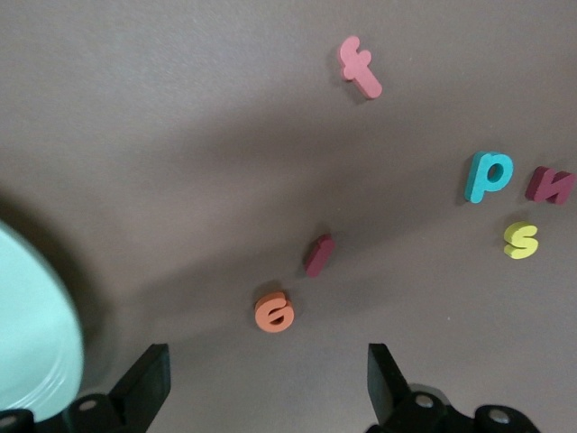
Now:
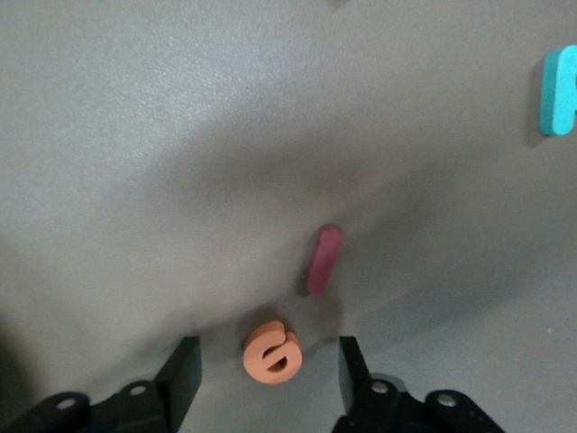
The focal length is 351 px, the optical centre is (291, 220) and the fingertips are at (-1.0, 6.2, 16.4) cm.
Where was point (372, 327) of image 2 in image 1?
[341, 304]
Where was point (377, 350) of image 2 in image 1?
[340, 318]
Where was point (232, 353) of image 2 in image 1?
[246, 309]
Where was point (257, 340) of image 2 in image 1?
[265, 303]
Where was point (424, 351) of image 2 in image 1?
[370, 323]
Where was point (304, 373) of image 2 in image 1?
[292, 327]
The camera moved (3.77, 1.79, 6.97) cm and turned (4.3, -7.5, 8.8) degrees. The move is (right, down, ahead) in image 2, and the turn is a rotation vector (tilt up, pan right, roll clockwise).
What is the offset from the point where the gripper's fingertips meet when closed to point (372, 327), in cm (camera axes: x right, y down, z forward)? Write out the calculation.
In image 1: (341, 304)
Lens distortion: small
With the camera's turn undone = (341, 304) rotated by (-4.3, 7.5, -8.8) degrees = (406, 323)
Shift in x = 406 - 372 = 34 px
Pixels from centre = 406 - 291 = 115 px
Depth = (focal length * move right - pixels from centre * move ahead) / shift = (351 * 3.77 - 115 * 6.97) / 34 = (1323.27 - 801.55) / 34 = 521.72 / 34 = 15.3 cm
Right of the camera = (x - centre x) * depth / focal length = (372 - 291) * 15.3 / 351 = 3.5 cm
Down from the camera = (y - centre y) * depth / focal length = (327 - 220) * 15.3 / 351 = 4.7 cm
Offset = (right, down, depth) - fingertips = (3.5, 4.7, 15.3) - (-1.0, 6.2, 16.4) = (4.5, -1.5, -1.1) cm
If I closed now, would that point be between the fingertips? maybe
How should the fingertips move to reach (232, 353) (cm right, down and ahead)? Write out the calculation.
In image 1: (246, 309)
Lens distortion: small
With the camera's turn undone = (246, 309) rotated by (-4.3, 7.5, -8.8) degrees = (308, 339)
Shift in x = 308 - 232 = 76 px
Pixels from centre = 308 - 291 = 17 px
Depth = (focal length * move right - pixels from centre * move ahead) / shift = (351 * 3.77 - 17 * 6.97) / 76 = (1323.27 - 118.49) / 76 = 1204.78 / 76 = 15.9 cm
Right of the camera = (x - centre x) * depth / focal length = (232 - 291) * 15.9 / 351 = -2.7 cm
Down from the camera = (y - centre y) * depth / focal length = (353 - 220) * 15.9 / 351 = 6.0 cm
Offset = (right, down, depth) - fingertips = (-2.7, 6.0, 15.9) - (-1.0, 6.2, 16.4) = (-1.7, -0.2, -0.5) cm
If I closed now, would that point be between the fingertips? yes
